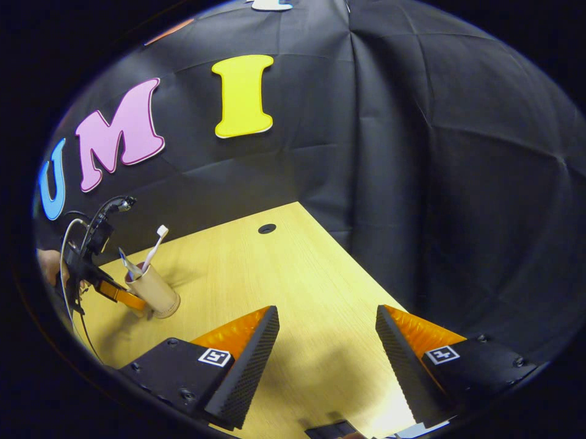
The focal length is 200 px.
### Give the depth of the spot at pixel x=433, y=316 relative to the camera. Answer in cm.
approx. 43.9 cm

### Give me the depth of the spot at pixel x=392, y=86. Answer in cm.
approx. 36.2 cm

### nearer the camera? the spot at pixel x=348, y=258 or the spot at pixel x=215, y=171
the spot at pixel x=348, y=258

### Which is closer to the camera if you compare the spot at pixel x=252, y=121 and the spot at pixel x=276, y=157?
the spot at pixel x=252, y=121

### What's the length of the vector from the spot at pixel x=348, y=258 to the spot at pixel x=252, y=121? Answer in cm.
approx. 48.7 cm

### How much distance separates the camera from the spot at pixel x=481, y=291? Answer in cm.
approx. 28.5 cm

